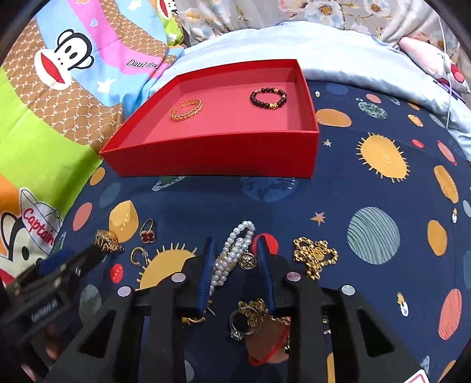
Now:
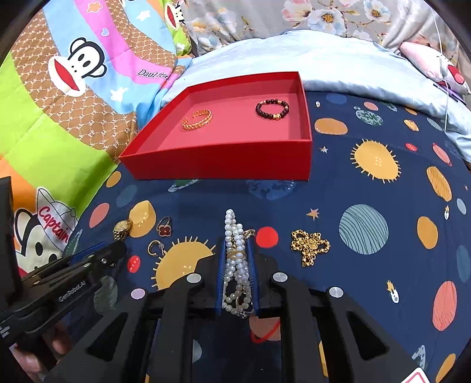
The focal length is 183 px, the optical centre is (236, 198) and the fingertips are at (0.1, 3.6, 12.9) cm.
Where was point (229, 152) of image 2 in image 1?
[221, 144]
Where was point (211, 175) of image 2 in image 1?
[201, 171]
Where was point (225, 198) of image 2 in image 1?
[216, 198]
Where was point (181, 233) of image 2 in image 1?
[167, 240]
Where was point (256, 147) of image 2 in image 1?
[254, 138]
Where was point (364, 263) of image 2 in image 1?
[374, 274]
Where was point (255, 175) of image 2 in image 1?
[250, 171]
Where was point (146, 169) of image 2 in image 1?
[130, 165]
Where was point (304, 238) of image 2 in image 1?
[309, 247]
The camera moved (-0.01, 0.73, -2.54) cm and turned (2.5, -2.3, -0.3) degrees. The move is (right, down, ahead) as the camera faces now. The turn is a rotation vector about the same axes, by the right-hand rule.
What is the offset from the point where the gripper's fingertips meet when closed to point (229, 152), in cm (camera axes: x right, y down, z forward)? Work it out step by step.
Same point in image 1: (221, 144)
Lens distortion: small
Without the rotation = (221, 144) rotated by (-2.5, 2.3, 0.3) degrees = (229, 153)
Disparity in y = 153 - 152 = 1 px, too small to triangulate
Estimated depth ≈ 16.5 cm
Right of the camera = (x - centre x) × depth / focal length = (229 - 236) × 16.5 / 183 = -0.6 cm
Down from the camera = (y - centre y) × depth / focal length = (152 - 198) × 16.5 / 183 = -4.1 cm
From the fingertips = (right, down, depth) - fingertips = (-0.6, -4.1, 16.5) - (0.1, 3.6, 12.9) = (-0.7, -7.7, 3.6) cm
Between the fingers? no
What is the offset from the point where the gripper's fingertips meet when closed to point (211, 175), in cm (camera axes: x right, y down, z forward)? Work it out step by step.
Same point in image 1: (201, 171)
Lens distortion: small
Without the rotation = (201, 171) rotated by (-2.5, 2.3, 0.3) degrees = (209, 179)
Disparity in y = 179 - 175 = 4 px, too small to triangulate
Estimated depth ≈ 20.0 cm
Right of the camera = (x - centre x) × depth / focal length = (211 - 236) × 20.0 / 183 = -2.7 cm
Down from the camera = (y - centre y) × depth / focal length = (175 - 198) × 20.0 / 183 = -2.5 cm
From the fingertips = (right, down, depth) - fingertips = (-2.7, -2.5, 20.0) - (0.1, 3.6, 12.9) = (-2.8, -6.1, 7.1) cm
Between the fingers? no
